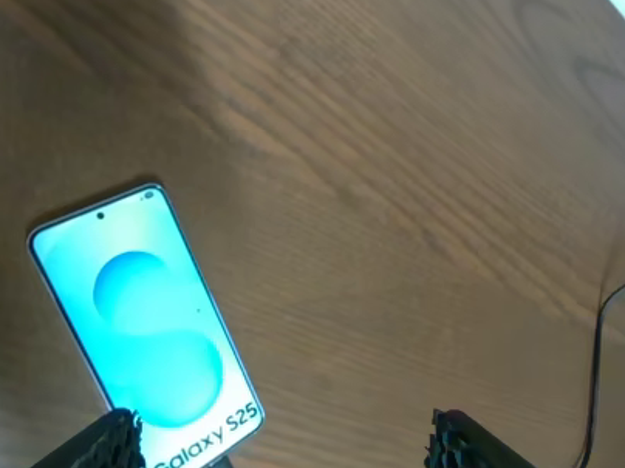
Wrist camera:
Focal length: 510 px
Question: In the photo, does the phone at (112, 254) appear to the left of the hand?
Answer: Yep

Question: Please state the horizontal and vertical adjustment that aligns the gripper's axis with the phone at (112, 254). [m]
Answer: Go 0.081m to the left and 0.030m down.

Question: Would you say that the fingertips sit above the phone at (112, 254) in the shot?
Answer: Nope.

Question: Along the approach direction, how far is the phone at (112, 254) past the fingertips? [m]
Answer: Roughly 0.145m ahead of the tips.

